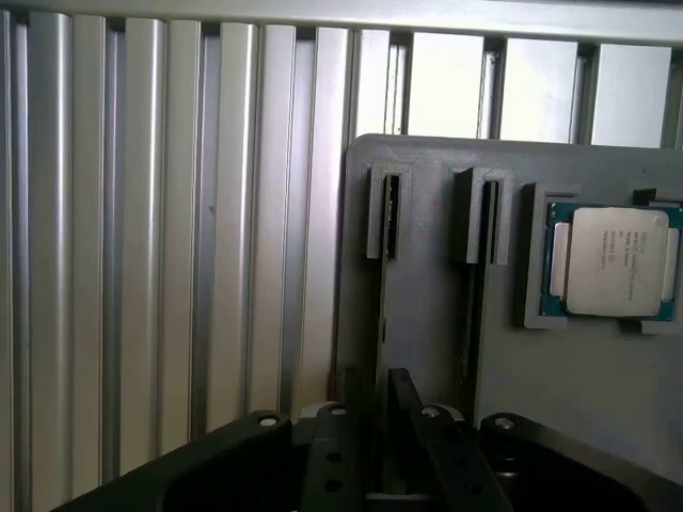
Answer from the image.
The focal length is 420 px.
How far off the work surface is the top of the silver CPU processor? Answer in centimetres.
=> 2.0
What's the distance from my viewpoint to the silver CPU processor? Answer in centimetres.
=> 16.1
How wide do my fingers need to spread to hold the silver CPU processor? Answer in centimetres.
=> 4.9
